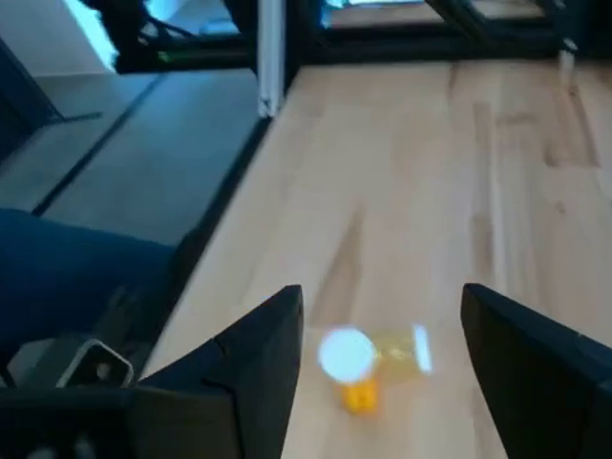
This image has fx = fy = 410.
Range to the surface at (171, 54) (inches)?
That's 23.4 in.

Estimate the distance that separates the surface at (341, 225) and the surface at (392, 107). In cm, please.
Roughly 16.8 cm in a straight line.

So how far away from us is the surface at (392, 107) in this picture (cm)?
Roughly 43.0 cm from the viewpoint.

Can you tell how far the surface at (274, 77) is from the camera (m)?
That's 0.468 m.

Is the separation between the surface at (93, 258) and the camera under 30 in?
Yep.

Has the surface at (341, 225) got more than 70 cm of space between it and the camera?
Nope.

